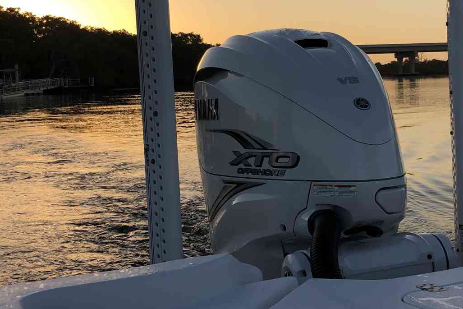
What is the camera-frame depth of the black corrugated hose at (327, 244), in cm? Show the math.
Opposite edges: (324, 209), (326, 279)
Real size parallel to the image plane ≈ 30.5 cm
Size in the image = √((326 − 324)² + (279 − 209)²) = 70 px
Focal length ≈ 660 px
Depth = focal length × real size ÷ size in the image = 660 × 30.5 ÷ 70 = 287.6 cm
